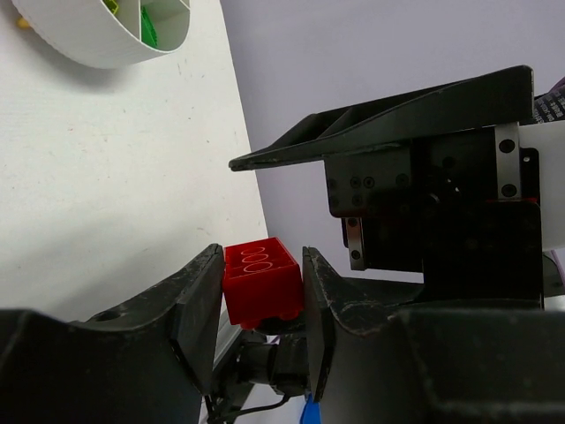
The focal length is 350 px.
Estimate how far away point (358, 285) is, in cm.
17.5
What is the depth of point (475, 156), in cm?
16.3
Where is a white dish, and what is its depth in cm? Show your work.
Position in the image: (89, 51)
Opposite edges: (39, 34), (186, 34)
Span in the image = 186 - 39 = 147 px
Actual span ~ 12.8 cm
Distance = focal length * actual span / span in the image = 350 * 12.8 / 147 = 30.5 cm
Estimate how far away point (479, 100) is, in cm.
13.8
